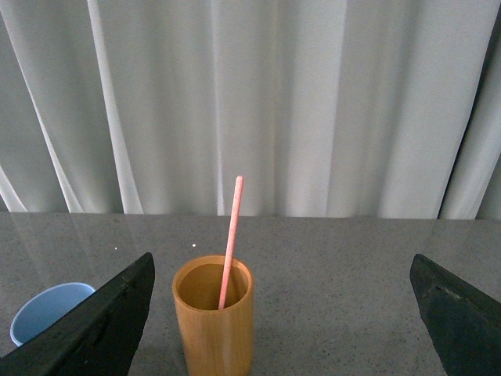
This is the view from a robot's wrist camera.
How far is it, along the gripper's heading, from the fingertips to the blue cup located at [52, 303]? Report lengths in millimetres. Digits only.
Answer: 158
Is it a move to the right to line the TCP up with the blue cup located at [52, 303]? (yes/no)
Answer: no
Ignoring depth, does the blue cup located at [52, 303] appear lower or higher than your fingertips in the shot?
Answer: lower
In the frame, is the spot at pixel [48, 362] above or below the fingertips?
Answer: below
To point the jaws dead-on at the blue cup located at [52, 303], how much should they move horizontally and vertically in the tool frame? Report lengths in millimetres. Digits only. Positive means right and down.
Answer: -228, 209
